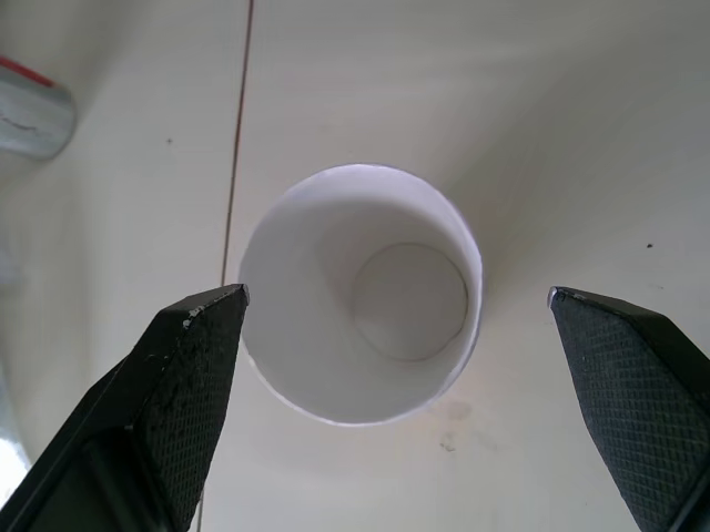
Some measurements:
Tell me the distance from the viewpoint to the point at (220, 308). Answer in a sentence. The camera sees the point at (220, 308) at a depth of 3.3 in.
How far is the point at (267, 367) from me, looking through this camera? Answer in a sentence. The point at (267, 367) has a depth from the camera of 4.5 in.
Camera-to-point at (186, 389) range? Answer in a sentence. The photo places the point at (186, 389) at a depth of 2.7 in.
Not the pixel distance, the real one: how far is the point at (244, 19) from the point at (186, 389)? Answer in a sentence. The 3D distance between the point at (244, 19) and the point at (186, 389) comes to 8.8 in.
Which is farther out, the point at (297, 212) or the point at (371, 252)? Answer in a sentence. In terms of distance to the camera, between the point at (297, 212) and the point at (371, 252) the larger belongs to the point at (371, 252).
